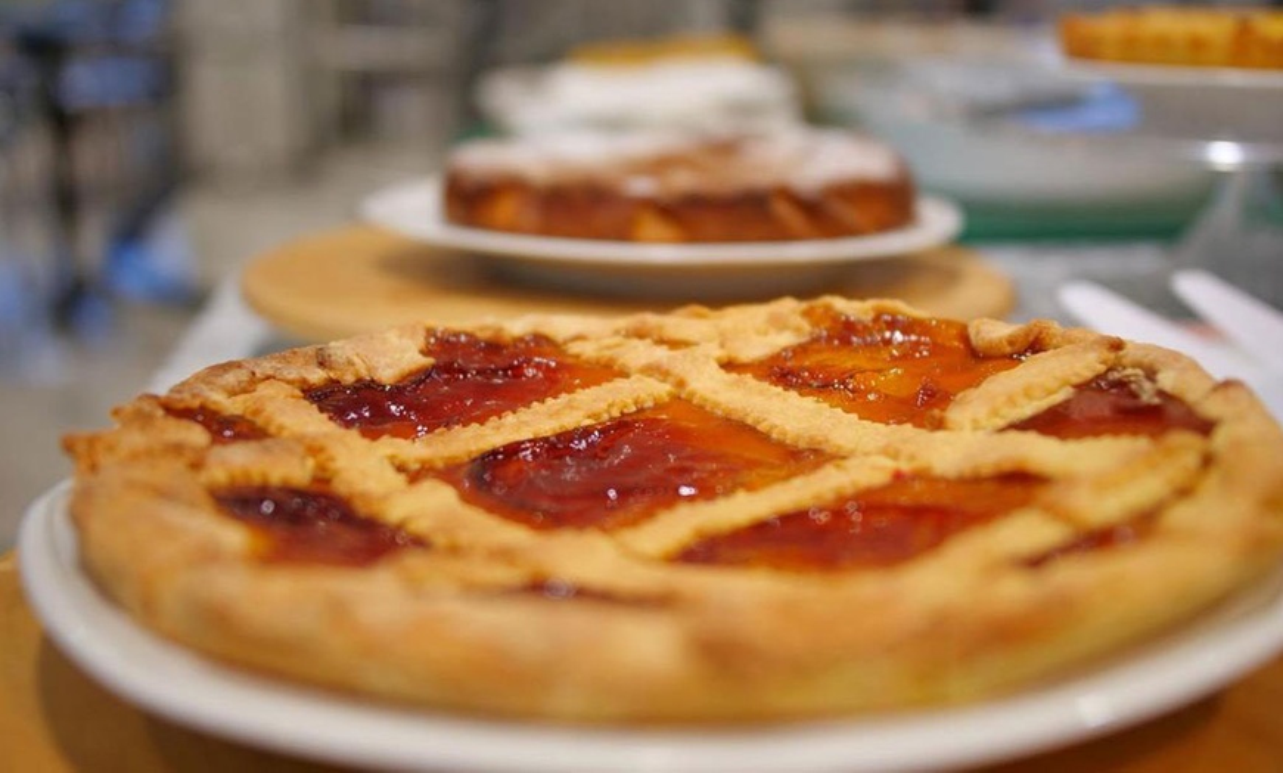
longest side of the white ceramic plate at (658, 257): 28 cm
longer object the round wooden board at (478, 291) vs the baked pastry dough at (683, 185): the round wooden board
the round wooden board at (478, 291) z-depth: 98 cm
